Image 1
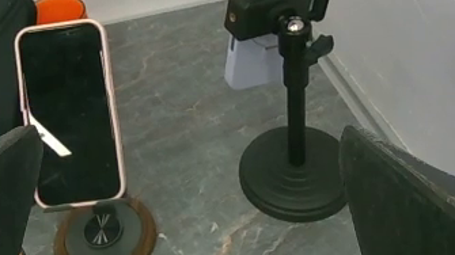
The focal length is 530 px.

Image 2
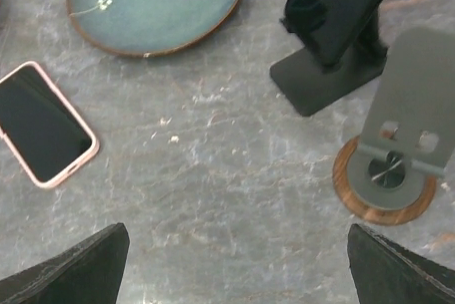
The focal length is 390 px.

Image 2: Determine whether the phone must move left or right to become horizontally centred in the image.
right
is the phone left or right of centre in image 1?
left
